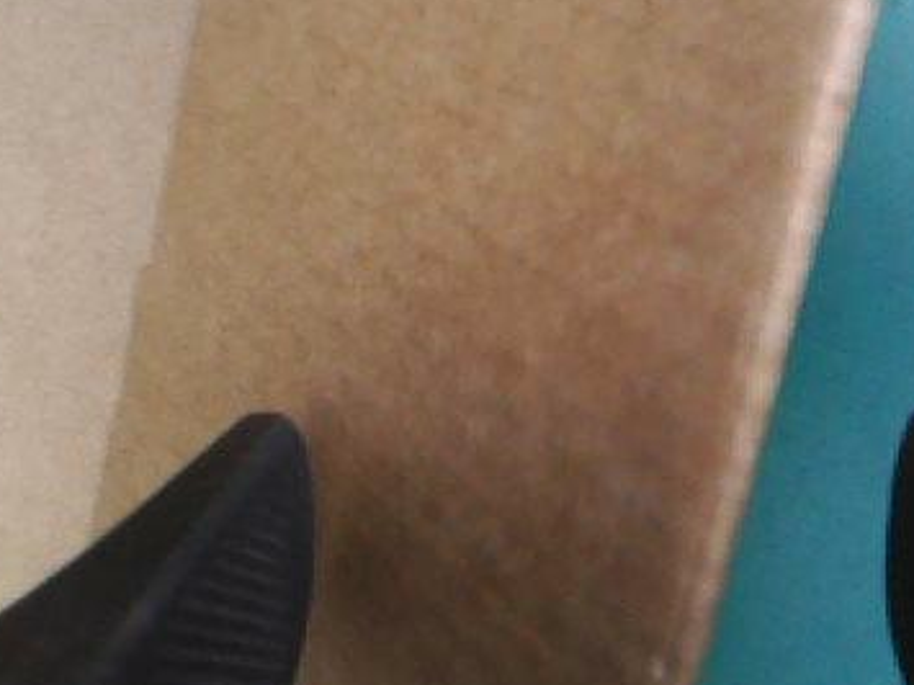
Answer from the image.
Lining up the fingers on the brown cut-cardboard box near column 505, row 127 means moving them 0.8 cm left and 3.7 cm up.
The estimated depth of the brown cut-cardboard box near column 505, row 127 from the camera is 11.1 cm.
